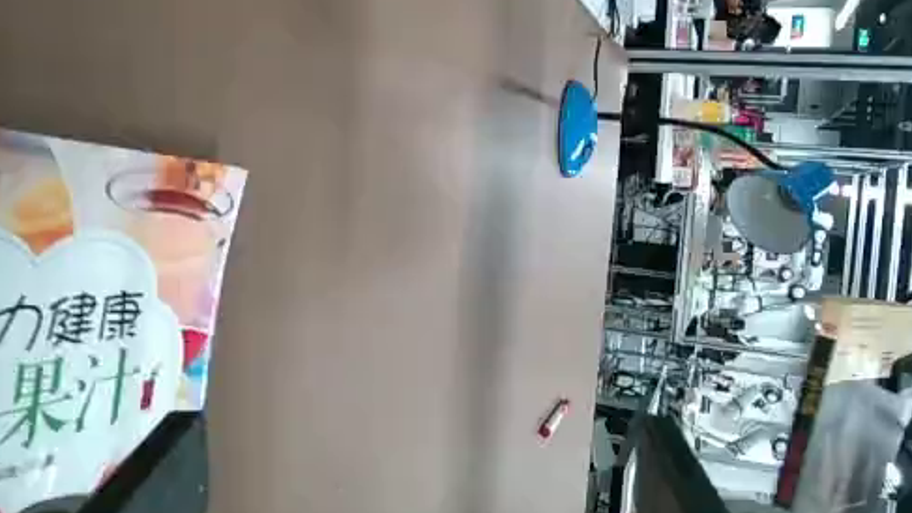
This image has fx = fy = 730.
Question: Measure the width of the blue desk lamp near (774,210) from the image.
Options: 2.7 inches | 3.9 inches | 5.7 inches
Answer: 3.9 inches

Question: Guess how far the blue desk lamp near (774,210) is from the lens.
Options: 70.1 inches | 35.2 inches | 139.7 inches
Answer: 35.2 inches

